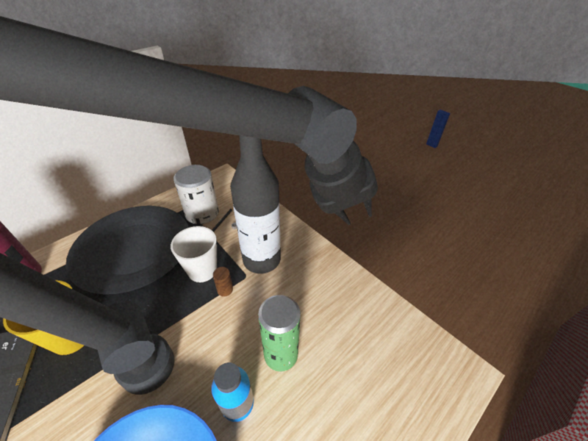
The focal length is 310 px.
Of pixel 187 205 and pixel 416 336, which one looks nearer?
pixel 416 336

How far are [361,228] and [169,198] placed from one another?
124.8 cm

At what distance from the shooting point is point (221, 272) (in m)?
0.54

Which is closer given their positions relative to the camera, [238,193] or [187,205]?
[238,193]

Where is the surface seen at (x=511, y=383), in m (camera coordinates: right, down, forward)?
(0.836, 0.627, 1.210)

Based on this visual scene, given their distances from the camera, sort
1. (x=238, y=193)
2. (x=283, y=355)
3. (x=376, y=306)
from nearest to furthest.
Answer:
1. (x=283, y=355)
2. (x=238, y=193)
3. (x=376, y=306)

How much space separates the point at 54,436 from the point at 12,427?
6.1cm

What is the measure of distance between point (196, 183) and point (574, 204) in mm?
2355

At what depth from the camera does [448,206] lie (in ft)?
6.32

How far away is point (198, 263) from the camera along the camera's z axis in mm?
531

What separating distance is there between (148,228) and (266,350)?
1.295 ft

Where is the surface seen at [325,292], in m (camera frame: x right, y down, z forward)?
(0.057, 0.130, 0.570)

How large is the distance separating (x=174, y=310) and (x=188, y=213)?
0.693 ft

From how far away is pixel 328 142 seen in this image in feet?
1.02

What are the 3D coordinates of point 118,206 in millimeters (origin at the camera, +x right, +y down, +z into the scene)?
(-561, -44, 1005)

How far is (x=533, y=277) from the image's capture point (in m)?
1.56

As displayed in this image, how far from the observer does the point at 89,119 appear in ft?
2.68

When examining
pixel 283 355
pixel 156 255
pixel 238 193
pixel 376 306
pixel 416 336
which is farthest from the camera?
pixel 156 255

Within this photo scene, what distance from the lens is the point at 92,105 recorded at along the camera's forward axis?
0.20 meters

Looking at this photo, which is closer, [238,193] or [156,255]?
[238,193]

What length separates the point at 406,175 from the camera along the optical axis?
2148 millimetres

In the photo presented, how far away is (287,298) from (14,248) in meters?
0.48

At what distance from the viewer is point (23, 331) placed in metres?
0.44
